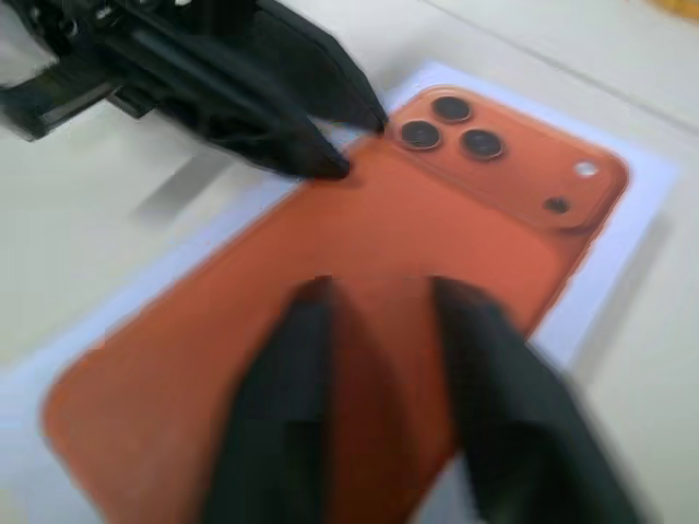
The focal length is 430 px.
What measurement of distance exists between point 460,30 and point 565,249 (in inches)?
6.36

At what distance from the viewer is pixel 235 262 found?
4.23 inches

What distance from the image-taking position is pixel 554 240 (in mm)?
126

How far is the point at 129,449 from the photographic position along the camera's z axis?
0.274ft

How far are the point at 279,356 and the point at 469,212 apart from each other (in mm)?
86

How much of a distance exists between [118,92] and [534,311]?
0.137 m

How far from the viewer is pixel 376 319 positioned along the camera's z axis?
97 millimetres

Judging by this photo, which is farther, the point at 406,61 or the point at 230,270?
the point at 406,61

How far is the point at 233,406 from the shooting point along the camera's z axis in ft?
0.205

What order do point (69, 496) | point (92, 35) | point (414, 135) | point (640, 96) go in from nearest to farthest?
point (69, 496), point (92, 35), point (414, 135), point (640, 96)

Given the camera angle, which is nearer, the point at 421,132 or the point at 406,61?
the point at 421,132

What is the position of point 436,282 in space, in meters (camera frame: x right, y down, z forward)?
(0.021, 0.005, 0.097)

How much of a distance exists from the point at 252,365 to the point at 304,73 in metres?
0.095

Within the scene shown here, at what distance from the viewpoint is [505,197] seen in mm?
134

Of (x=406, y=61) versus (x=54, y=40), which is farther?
(x=406, y=61)

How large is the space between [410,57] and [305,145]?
0.118 meters

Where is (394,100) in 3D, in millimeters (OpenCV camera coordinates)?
(20, -63, 168)

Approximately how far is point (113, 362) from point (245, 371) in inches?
1.79

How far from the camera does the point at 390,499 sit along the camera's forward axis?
0.076 m

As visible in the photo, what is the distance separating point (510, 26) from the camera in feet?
0.778

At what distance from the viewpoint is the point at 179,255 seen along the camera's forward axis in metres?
0.133

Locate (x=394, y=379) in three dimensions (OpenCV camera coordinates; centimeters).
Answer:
(1.0, 2.4, 8.7)

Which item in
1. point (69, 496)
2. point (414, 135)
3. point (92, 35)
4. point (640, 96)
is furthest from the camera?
point (640, 96)
